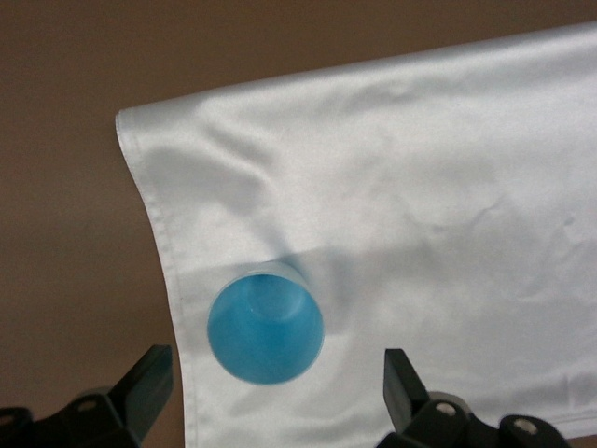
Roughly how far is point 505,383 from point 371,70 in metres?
0.29

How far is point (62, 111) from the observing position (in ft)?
0.96

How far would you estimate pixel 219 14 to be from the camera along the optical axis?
28.7cm

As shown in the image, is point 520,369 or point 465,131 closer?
point 465,131

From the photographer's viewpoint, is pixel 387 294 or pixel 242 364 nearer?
pixel 242 364

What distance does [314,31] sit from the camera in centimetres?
28.9

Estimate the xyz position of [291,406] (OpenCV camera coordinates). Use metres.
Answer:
(-0.009, 0.158, 0.319)

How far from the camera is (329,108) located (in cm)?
29.1

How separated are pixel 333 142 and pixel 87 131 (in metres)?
0.20

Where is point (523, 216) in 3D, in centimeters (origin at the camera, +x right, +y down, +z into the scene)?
(19.0, -1.0, 30.7)

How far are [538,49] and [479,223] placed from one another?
14.7 cm

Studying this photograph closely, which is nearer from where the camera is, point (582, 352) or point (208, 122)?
point (208, 122)

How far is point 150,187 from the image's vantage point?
0.29 meters

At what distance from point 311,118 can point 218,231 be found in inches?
4.75

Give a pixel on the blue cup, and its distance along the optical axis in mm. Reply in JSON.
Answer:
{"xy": [266, 325], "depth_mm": 310}

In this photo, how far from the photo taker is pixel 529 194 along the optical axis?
0.30 meters

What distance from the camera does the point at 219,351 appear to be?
23.8 cm

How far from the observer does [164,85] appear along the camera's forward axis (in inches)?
11.49
